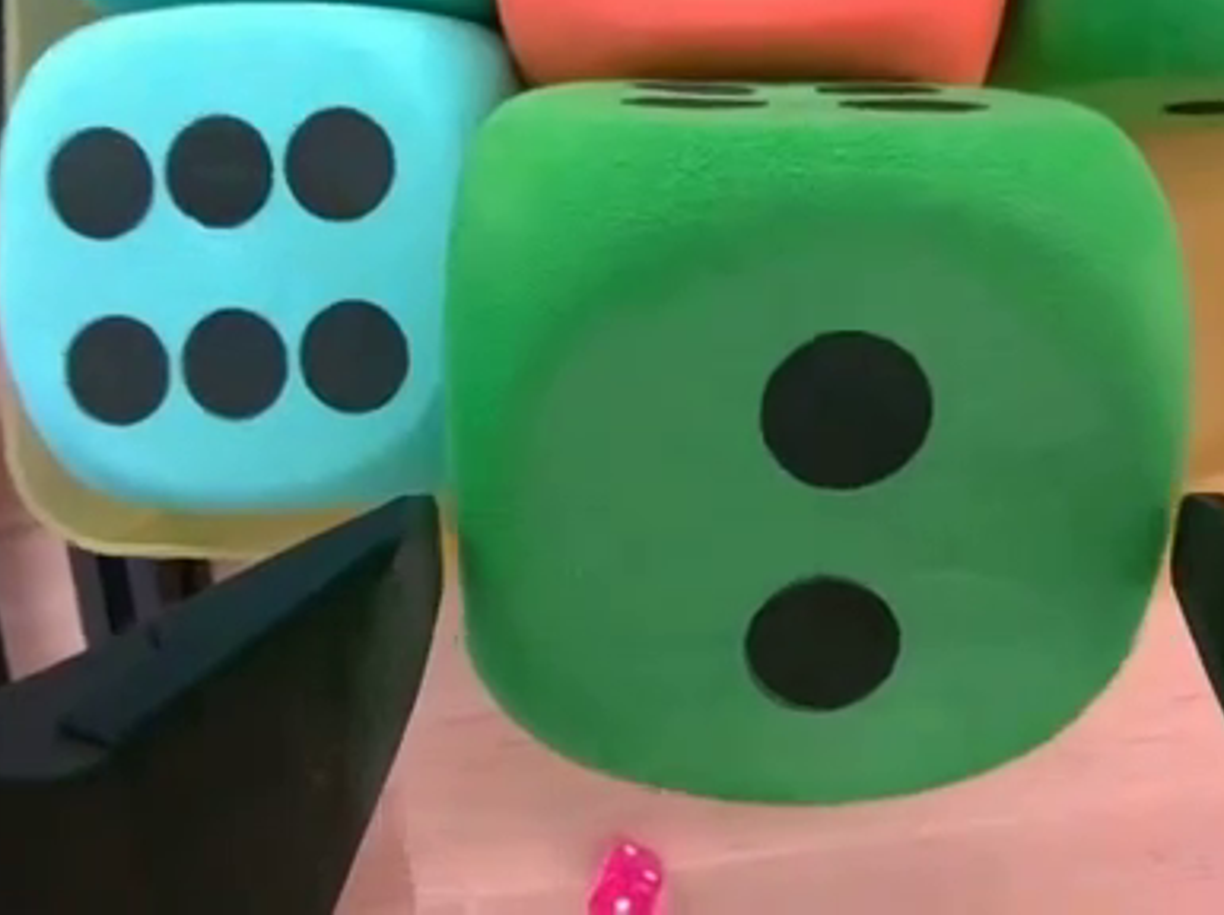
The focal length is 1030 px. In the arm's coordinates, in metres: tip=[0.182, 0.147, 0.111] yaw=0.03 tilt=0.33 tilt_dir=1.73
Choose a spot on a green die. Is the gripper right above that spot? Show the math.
Green die: at (809, 420)
Spot straight below the gripper: (816, 531)
Offset right in the picture ≈ -0.002 m
Offset up in the picture ≈ 0.013 m
Picture right, in the arm's axes = (cos(yaw), sin(yaw)) = (cos(0.03), sin(0.03)) = (1.000, 0.030)
Picture up, in the arm's axes = (-sin(yaw), cos(yaw)) = (-0.030, 1.000)
Move = offset right × picture right + offset up × picture up = -0.002 × (1.000, 0.030) + 0.013 × (-0.030, 1.000) = (-0.002, 0.013) m
New position = tip + move = (0.182, 0.147) + (-0.002, 0.013) = (0.180, 0.160) m
Distance to move = √((-0.002)² + 0.013²) = 0.013 m
Lined up (within 0.02 m)? 0.013 < 0.02, so yes
